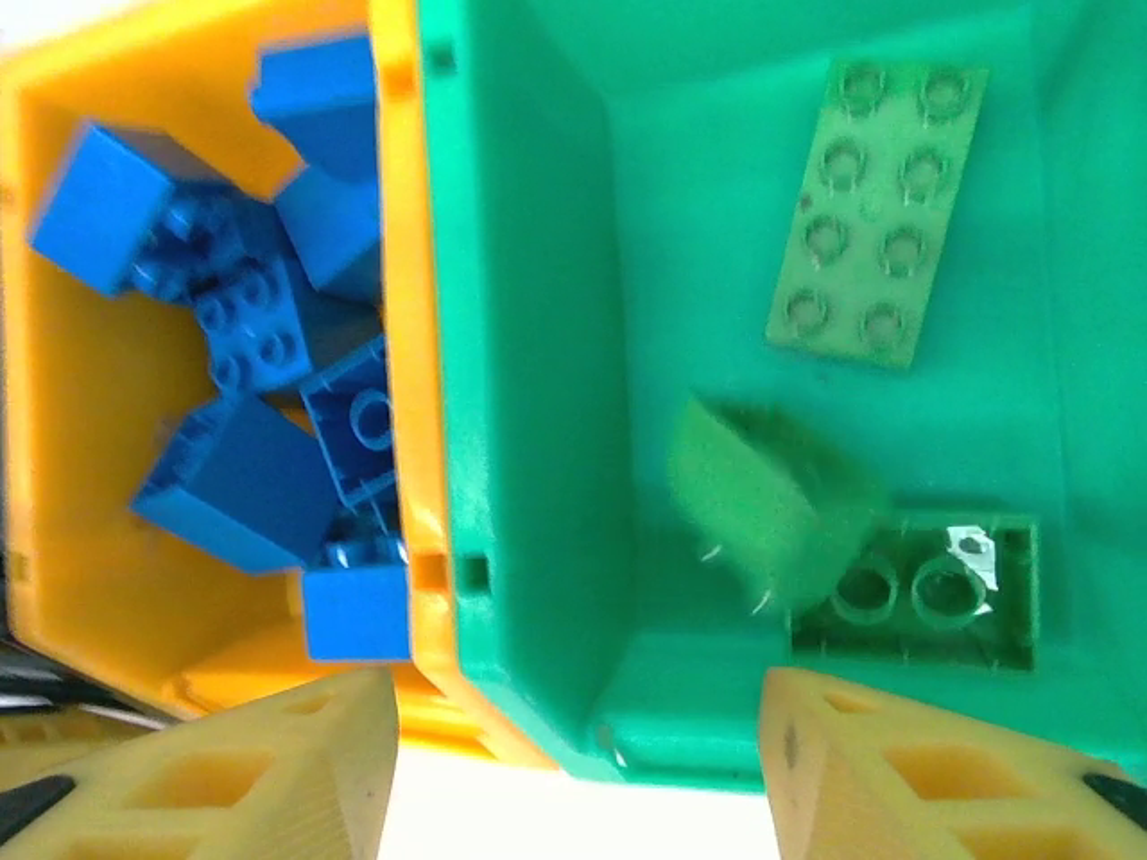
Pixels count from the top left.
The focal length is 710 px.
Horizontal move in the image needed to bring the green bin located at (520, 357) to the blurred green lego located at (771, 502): right.
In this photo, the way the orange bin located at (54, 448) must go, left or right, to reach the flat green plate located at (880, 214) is right.
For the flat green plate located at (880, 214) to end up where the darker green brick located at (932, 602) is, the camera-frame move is 0.9 cm to the right, 8.1 cm down and 0.4 cm back.
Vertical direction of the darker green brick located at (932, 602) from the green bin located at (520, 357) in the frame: down
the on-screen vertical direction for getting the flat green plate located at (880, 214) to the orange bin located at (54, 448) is down
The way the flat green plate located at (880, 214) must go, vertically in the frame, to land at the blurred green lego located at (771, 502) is down.
